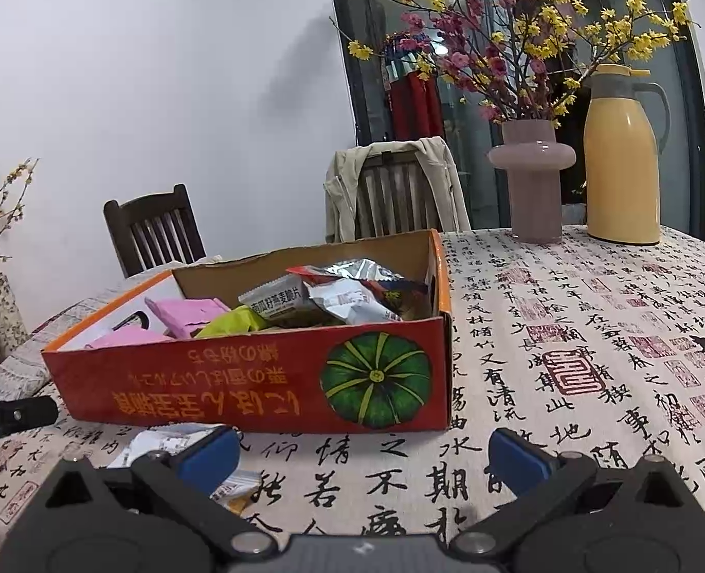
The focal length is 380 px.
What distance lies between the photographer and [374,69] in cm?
188.2

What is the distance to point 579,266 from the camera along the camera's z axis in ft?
1.404

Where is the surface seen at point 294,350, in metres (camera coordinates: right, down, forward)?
(-0.029, 0.032, 0.191)

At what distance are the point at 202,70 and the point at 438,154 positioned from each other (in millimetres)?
1124

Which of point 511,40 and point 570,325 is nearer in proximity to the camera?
point 570,325

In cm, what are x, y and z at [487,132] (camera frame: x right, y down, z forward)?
(74.9, -89.8, 196.9)

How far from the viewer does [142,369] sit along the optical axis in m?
0.217

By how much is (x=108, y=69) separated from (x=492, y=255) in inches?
48.78

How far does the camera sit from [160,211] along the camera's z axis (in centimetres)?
114.2

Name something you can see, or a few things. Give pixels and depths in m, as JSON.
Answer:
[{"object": "loose packet", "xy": [236, 491], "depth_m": 0.160}, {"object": "table", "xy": [596, 360], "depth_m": 0.230}]

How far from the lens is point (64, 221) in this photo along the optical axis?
76.0cm

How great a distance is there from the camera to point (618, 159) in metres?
0.480

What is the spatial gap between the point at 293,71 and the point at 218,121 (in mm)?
510

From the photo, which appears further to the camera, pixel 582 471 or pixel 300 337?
pixel 300 337

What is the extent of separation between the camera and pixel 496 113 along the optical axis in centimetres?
53.5

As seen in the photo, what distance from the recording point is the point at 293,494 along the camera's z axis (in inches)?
6.64

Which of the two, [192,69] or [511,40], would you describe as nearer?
[511,40]

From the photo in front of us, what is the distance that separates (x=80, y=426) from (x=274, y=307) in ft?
0.680
